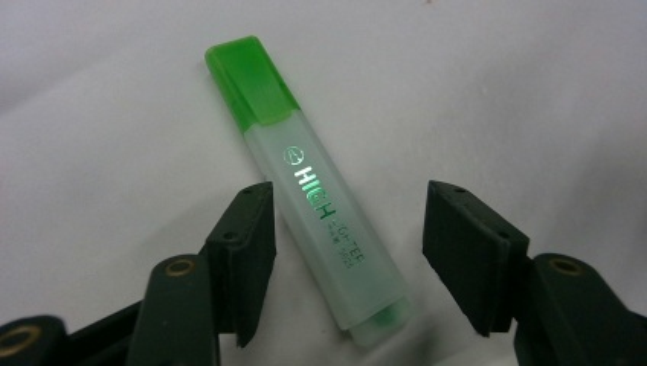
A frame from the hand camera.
I'd like the real length of the highlighter at column 309, row 189, please.
~11.9 cm
will need to grip the highlighter at column 309, row 189, how wide is it
~2.3 cm
Quick one: the highlighter at column 309, row 189 or the white table at column 533, row 92, which is farther out from the camera?
the white table
